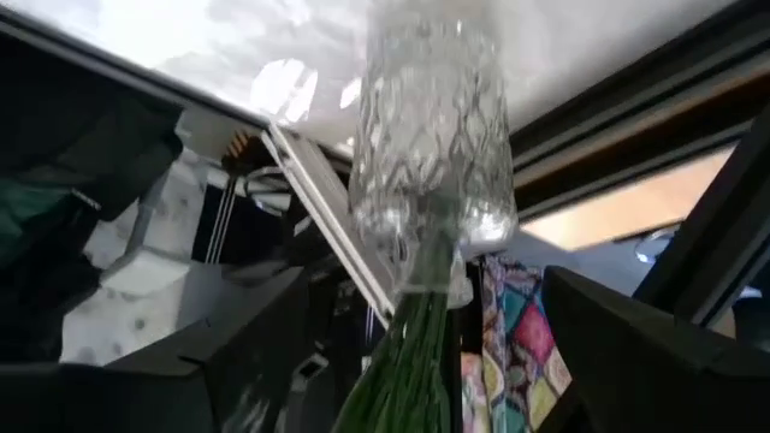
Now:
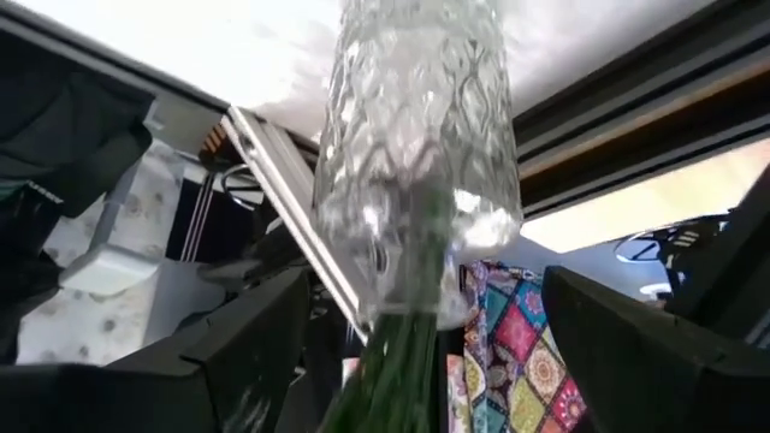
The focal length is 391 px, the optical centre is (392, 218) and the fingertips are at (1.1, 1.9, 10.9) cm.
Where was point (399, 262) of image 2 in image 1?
[418, 253]
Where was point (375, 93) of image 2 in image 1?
[398, 120]
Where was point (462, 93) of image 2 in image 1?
[466, 120]
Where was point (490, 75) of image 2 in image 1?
[489, 103]
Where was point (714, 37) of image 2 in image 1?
[682, 63]
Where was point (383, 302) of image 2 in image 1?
[407, 285]
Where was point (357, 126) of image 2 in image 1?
[384, 147]
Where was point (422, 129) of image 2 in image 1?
[435, 149]
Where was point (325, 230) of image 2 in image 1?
[357, 230]
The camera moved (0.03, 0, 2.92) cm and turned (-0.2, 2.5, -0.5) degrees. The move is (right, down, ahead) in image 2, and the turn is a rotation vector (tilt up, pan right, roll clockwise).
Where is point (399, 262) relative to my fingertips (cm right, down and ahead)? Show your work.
Match in image 1: (418, 253)
Lens distortion: small
Without the rotation = (418, 253) rotated by (0.2, -2.5, 0.5) degrees = (401, 252)
Disparity in y = 252 - 262 = -10 px
Pixels from centre = 252 - 218 = 34 px
Depth = (focal length * move down - pixels from centre * move ahead) / disparity = (391 * 0 - 34 * 2.92) / (-10) = (0 - 99.28) / (-10) = -99.28 / (-10) = 9.9 cm
Right of the camera = (x - centre x) * depth / focal length = (399 - 392) * 9.9 / 391 = 0.2 cm
Down from the camera = (y - centre y) * depth / focal length = (262 - 218) * 9.9 / 391 = 1.1 cm
Offset = (right, down, depth) - fingertips = (0.2, 1.1, 9.9) - (1.1, 1.9, 10.9) = (-0.9, -0.8, -1.0) cm
Between the fingers? maybe
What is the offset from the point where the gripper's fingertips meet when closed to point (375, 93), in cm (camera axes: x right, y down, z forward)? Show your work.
Match in image 1: (398, 120)
Lens distortion: small
Without the rotation = (398, 120) rotated by (0.2, -2.5, 0.5) degrees = (382, 119)
Disparity in y = 119 - 93 = 26 px
Pixels from centre = 119 - 218 = -99 px
Depth = (focal length * move down - pixels from centre * move ahead) / disparity = (391 * 0 - (-99) * 2.92) / 26 = (0 - (-289.08)) / 26 = 289.08 / 26 = 11.1 cm
Right of the camera = (x - centre x) * depth / focal length = (375 - 392) * 11.1 / 391 = -0.5 cm
Down from the camera = (y - centre y) * depth / focal length = (93 - 218) * 11.1 / 391 = -3.5 cm
Offset = (right, down, depth) - fingertips = (-0.5, -3.5, 11.1) - (1.1, 1.9, 10.9) = (-1.6, -5.4, 0.2) cm
Between the fingers? no
